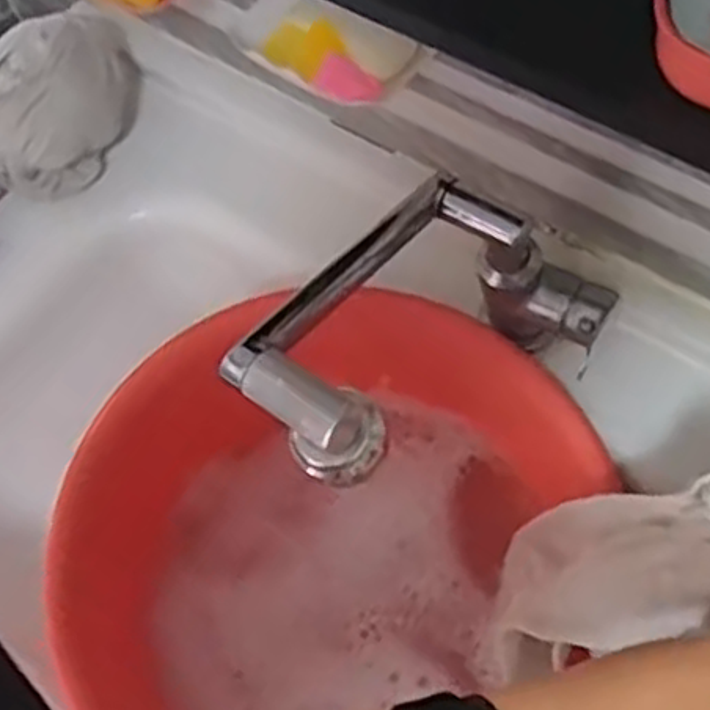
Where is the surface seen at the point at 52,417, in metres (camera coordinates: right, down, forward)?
(-0.248, 0.051, 0.833)

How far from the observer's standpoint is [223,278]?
84.3 cm

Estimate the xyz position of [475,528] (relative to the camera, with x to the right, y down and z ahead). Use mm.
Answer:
(87, 125, 718)

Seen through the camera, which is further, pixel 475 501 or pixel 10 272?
pixel 10 272

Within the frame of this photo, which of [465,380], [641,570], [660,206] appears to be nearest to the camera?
[641,570]

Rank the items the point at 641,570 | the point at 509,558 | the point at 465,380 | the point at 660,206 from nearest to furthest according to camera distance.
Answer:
the point at 641,570, the point at 660,206, the point at 509,558, the point at 465,380

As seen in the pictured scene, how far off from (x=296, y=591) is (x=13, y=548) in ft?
0.952

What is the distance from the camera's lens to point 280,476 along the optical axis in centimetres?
75.6

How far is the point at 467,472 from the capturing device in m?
0.737

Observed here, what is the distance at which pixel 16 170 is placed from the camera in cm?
85.4

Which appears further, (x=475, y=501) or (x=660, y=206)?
(x=475, y=501)

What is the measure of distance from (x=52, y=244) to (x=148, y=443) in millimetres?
252

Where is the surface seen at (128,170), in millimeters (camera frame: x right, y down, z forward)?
(-200, -164, 885)

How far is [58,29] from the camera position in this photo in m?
0.883

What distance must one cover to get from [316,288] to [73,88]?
1.390 ft

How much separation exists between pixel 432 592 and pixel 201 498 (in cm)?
17.8

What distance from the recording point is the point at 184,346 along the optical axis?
688mm

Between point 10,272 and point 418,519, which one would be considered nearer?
point 418,519

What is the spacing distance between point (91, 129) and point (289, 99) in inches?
6.92

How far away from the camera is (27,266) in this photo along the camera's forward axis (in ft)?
2.758

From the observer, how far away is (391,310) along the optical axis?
770 mm

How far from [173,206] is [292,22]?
23.7cm

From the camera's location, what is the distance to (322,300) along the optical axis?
1.764 ft
